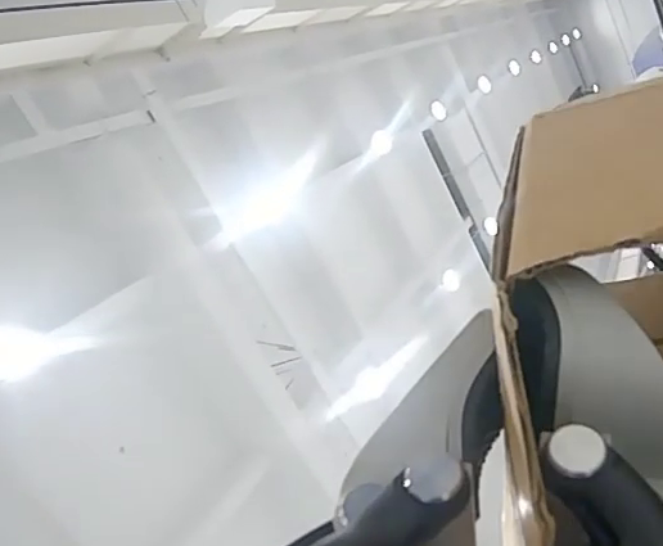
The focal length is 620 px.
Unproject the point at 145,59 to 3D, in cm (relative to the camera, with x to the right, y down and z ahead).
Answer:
(-126.6, -151.2, 491.5)

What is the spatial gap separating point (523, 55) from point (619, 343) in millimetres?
8572

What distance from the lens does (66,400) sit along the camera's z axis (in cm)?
395.8

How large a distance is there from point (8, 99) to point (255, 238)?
1744 millimetres

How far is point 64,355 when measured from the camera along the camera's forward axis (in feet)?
13.228

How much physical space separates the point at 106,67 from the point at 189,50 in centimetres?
69.8

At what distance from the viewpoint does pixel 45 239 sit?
13.806 feet

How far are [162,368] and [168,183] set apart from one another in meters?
1.319

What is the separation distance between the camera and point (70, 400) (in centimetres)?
397.2

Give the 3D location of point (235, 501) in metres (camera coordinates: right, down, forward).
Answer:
(-0.591, 1.533, 4.251)

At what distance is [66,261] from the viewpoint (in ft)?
13.883

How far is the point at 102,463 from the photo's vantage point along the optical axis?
155.27 inches

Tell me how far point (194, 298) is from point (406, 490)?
14.988 ft

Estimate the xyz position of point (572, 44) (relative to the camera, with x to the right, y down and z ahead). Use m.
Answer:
(3.199, -3.014, 7.800)

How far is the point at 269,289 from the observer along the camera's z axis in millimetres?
4875

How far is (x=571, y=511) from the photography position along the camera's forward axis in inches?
3.18

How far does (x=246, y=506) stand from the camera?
4.270 meters
